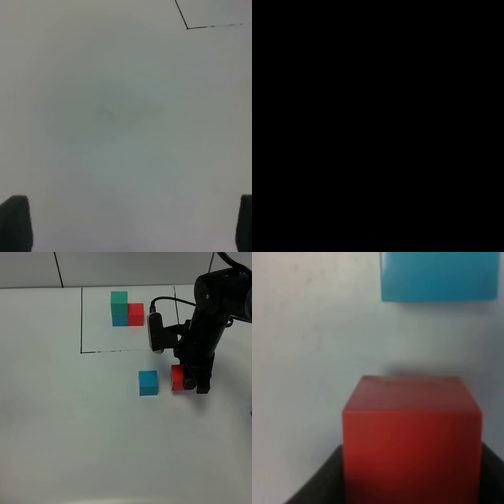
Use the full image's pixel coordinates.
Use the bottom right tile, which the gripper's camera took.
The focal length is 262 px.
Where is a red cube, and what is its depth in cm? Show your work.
Pixel: (412, 435)
Opposite edges: (343, 440), (481, 440)
Size in pixels = 481 - 343 = 138 px
Real size ≈ 4.4 cm
Depth = focal length * real size / size in pixels = 262 * 4.4 / 138 = 8.4 cm
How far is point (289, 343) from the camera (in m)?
0.129
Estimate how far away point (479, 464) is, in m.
0.086
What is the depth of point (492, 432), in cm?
14.0
